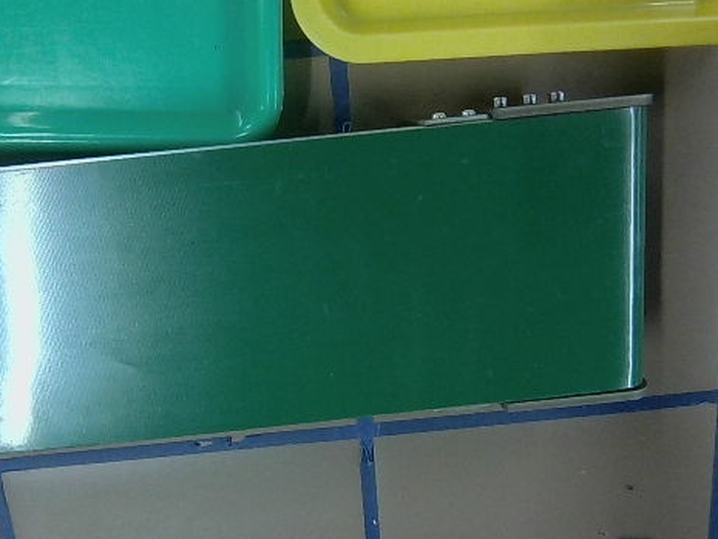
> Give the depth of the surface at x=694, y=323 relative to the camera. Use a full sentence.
The z-distance from the camera to the surface at x=694, y=323 is 0.459 m.
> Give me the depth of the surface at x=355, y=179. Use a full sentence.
From the lens, the surface at x=355, y=179 is about 0.355 m away.
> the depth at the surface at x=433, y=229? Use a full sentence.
The camera is separated from the surface at x=433, y=229 by 0.362 m.
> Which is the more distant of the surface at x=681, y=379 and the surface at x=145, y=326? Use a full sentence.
Of the two, the surface at x=681, y=379 and the surface at x=145, y=326, the farther is the surface at x=681, y=379.
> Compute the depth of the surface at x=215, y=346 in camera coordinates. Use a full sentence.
The range from the camera to the surface at x=215, y=346 is 0.369 m.
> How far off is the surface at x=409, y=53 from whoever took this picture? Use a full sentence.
Relative to the camera, the surface at x=409, y=53 sits at a depth of 0.382 m.
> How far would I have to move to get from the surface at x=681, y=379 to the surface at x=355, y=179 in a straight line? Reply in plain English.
Straight-line distance, the surface at x=681, y=379 to the surface at x=355, y=179: 0.265 m.
